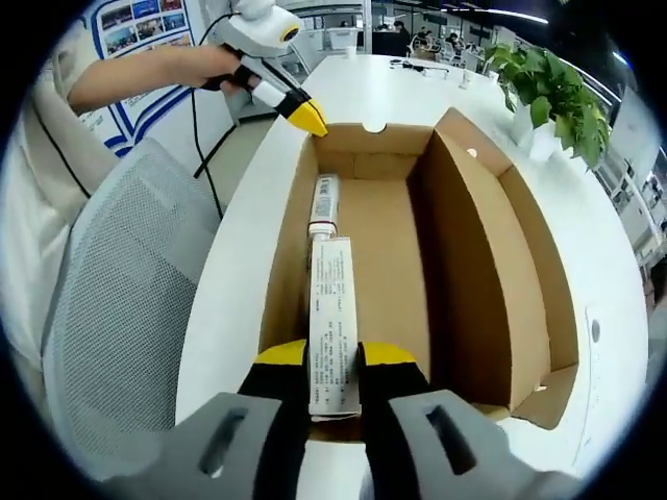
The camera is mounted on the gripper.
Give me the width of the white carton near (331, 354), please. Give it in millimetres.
About 26 millimetres.
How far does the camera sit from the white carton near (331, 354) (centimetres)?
Somewhere near 10.7 centimetres.
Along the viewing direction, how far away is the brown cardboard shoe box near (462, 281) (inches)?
6.5 inches from the camera.
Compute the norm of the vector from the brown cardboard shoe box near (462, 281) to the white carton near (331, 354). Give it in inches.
Best guess: 5.1 inches.
